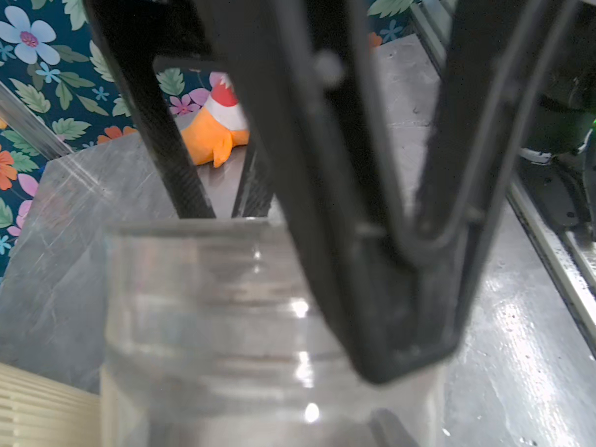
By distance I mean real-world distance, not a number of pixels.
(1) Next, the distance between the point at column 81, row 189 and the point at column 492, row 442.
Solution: Approx. 25.0 inches
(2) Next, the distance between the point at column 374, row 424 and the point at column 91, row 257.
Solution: Approx. 20.8 inches
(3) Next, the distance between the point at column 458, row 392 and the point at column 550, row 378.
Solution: Approx. 2.8 inches
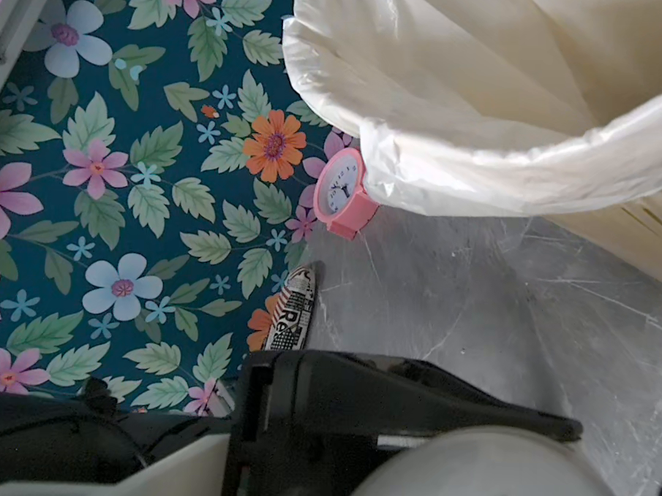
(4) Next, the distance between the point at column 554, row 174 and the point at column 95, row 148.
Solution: Approx. 27.4 inches
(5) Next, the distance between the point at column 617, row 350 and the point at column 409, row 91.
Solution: Approx. 10.4 inches
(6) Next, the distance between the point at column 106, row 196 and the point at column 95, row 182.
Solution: Approx. 0.8 inches
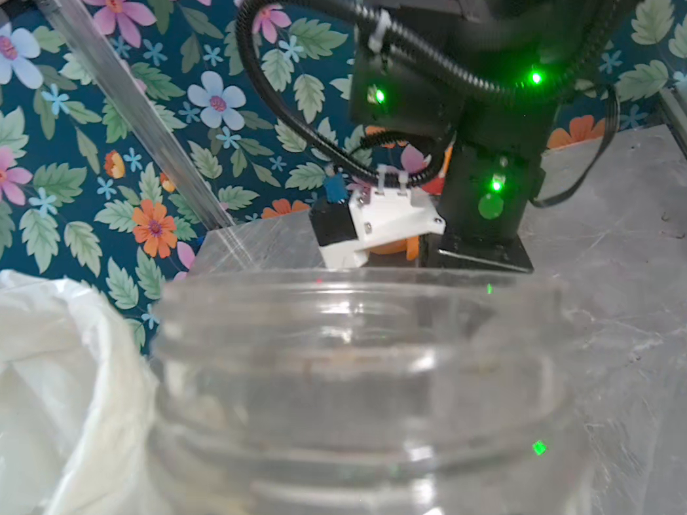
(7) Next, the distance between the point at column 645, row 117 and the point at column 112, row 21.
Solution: Approx. 29.0 inches
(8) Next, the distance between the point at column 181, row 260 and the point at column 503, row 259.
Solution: Approx. 23.4 inches
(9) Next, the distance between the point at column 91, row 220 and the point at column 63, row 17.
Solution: Approx. 9.6 inches
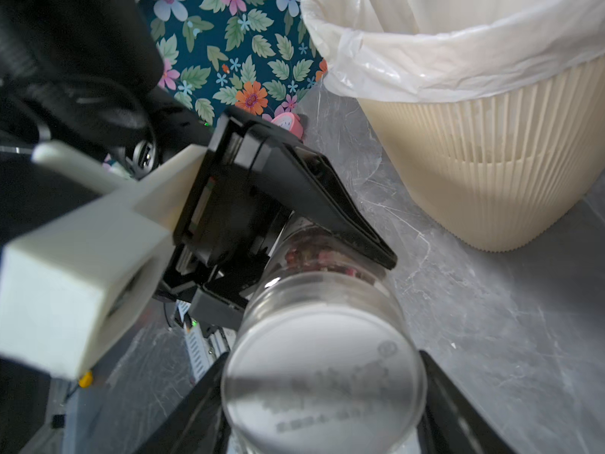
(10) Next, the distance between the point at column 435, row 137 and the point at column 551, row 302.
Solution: Approx. 9.7 inches
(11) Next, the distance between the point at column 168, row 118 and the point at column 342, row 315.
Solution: Approx. 6.1 inches
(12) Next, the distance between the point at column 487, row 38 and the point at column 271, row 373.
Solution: Approx. 6.0 inches
